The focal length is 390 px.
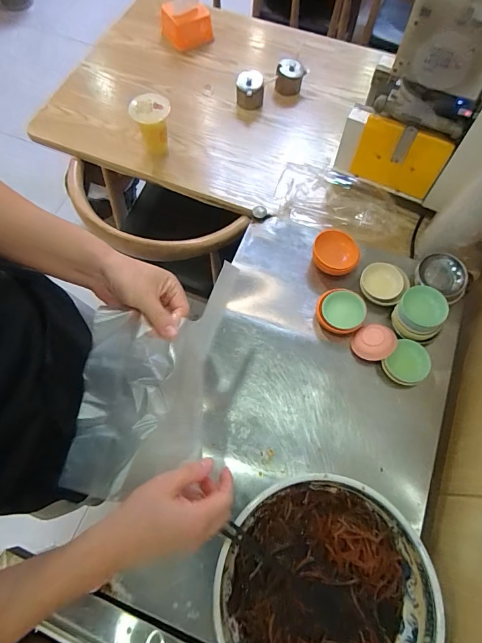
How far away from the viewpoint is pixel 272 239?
0.875 meters

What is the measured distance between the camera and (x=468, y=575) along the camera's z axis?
1.781 ft

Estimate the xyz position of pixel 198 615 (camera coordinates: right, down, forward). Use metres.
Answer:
(-0.065, 0.455, 0.603)

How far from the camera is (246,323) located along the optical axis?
0.796 meters

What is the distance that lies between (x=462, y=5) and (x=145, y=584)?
3.299ft

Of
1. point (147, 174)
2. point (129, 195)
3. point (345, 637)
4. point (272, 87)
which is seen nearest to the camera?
point (345, 637)

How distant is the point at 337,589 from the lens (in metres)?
0.578

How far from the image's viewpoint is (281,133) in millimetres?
1032

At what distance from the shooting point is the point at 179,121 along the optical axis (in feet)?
3.500

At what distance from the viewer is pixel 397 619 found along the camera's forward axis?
566mm

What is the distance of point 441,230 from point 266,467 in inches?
22.81

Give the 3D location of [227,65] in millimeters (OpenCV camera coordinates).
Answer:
(-40, -750, 1137)

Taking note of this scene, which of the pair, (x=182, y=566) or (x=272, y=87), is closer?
(x=182, y=566)

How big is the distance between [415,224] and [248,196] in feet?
1.331

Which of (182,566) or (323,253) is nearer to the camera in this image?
(182,566)

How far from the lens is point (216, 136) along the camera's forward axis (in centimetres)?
104.7

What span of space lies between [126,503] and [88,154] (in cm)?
92.3

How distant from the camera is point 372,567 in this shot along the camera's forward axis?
1.862ft

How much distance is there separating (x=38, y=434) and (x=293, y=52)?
1.235 m

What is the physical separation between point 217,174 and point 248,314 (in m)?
0.412

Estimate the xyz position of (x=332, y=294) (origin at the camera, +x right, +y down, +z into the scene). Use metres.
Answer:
(0.188, -0.056, 0.793)

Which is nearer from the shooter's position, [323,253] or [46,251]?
[46,251]

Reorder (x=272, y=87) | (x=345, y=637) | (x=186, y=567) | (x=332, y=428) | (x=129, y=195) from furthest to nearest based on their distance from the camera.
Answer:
1. (x=129, y=195)
2. (x=272, y=87)
3. (x=332, y=428)
4. (x=186, y=567)
5. (x=345, y=637)
